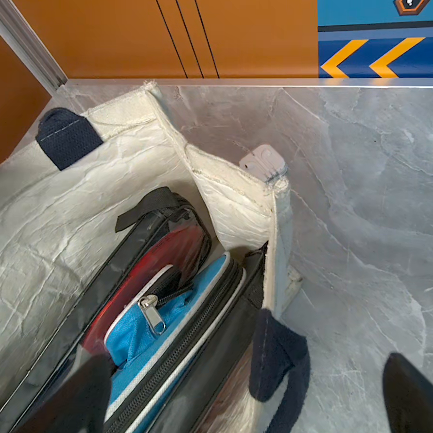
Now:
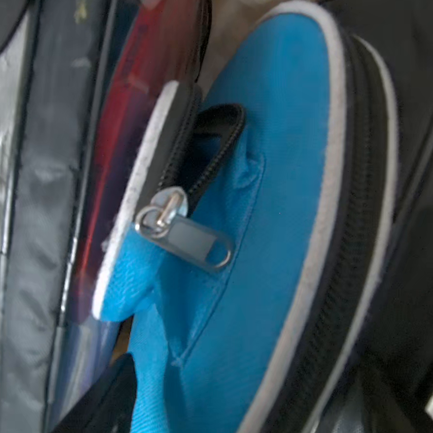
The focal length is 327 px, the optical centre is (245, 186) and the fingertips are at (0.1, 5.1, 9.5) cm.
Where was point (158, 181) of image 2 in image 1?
[150, 292]
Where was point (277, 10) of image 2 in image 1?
[223, 253]
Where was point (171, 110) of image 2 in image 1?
[165, 272]
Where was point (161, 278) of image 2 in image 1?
[137, 326]
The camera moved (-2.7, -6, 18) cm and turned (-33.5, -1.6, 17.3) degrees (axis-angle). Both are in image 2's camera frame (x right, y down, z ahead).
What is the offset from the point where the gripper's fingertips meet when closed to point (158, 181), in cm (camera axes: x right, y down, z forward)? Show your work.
Same point in image 1: (150, 292)
Lens distortion: small, but non-square pixels can throw off triangulation
Depth by eye ≈ 9.7 cm
Right of the camera = (x - centre x) · depth / focal length = (158 - 245) · 9.7 / 327 = -2.6 cm
Down from the camera = (y - centre y) · depth / focal length = (181 - 186) · 9.7 / 327 = -0.1 cm
From the fingertips = (right, down, depth) - fingertips = (-2.6, -0.1, 9.7) - (0.1, 5.1, 9.5) = (-2.7, -5.2, 0.2) cm
Between the fingers? no
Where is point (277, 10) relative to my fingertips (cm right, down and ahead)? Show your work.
Same point in image 1: (223, 253)
Lens distortion: small, but non-square pixels can throw off triangulation
Depth by eye ≈ 11.0 cm
Right of the camera ≈ 1.1 cm
Down from the camera ≈ -5.5 cm
From the fingertips = (right, down, depth) - fingertips = (1.1, -5.5, 11.0) - (0.1, 5.1, 9.5) = (1.0, -10.6, 1.5) cm
Between the fingers? no
